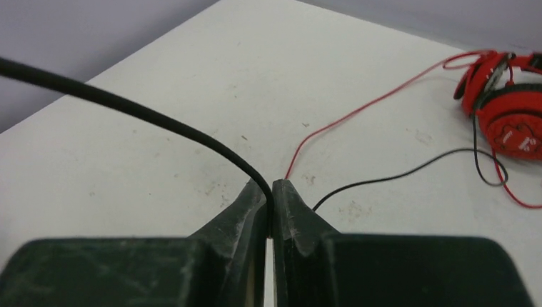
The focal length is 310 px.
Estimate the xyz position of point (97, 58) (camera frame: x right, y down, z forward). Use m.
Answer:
(-0.373, -0.204, 0.663)

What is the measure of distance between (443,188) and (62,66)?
0.712 m

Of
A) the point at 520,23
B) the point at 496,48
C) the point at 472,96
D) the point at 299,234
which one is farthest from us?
the point at 496,48

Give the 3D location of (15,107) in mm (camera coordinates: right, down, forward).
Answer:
(-499, -90, 604)

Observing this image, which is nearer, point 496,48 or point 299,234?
point 299,234

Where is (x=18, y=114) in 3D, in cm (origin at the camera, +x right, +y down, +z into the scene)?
(-49.9, -7.7, 61.2)

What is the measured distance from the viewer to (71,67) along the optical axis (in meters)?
0.635

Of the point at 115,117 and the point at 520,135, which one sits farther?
the point at 115,117

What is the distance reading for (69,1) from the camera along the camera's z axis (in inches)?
22.82

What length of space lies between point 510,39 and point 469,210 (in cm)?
31.9

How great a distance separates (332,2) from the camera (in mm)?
668

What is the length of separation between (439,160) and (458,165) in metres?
0.022

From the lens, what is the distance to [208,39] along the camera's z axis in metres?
0.656

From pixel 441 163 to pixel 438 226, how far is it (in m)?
0.085

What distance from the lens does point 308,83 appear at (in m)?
0.514

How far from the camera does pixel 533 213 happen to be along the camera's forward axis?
32.1 centimetres

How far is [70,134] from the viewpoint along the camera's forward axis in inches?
21.28

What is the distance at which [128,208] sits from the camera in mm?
421

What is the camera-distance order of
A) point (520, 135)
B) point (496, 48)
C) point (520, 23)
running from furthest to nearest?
point (496, 48)
point (520, 23)
point (520, 135)

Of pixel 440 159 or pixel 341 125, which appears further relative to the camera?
pixel 341 125

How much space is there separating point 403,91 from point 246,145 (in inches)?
9.90

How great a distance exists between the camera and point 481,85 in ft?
1.157

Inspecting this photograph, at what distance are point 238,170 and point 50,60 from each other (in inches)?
18.69
